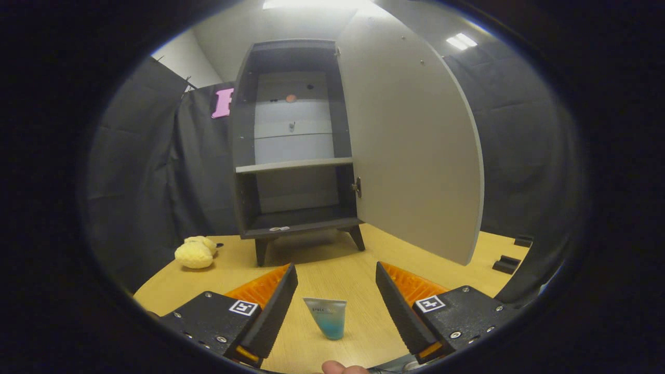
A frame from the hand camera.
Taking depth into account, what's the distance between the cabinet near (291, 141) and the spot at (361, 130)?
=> 391 mm or so.
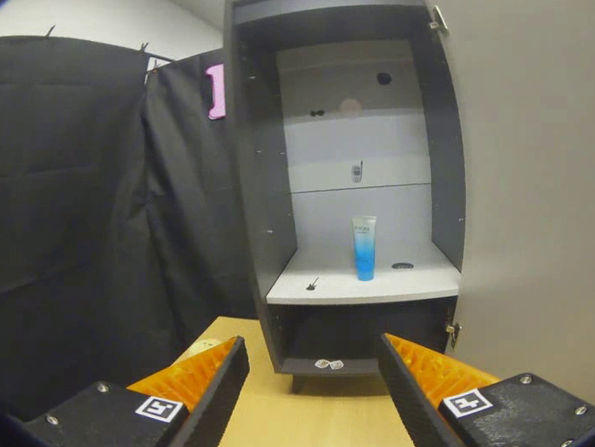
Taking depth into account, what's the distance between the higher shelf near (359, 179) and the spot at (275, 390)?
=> 622 mm or so.
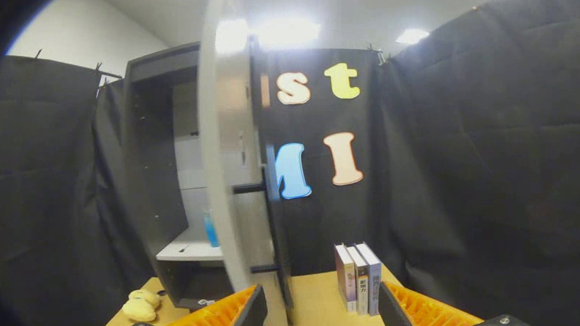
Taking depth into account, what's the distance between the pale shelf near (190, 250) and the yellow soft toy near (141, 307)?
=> 401 mm or so.
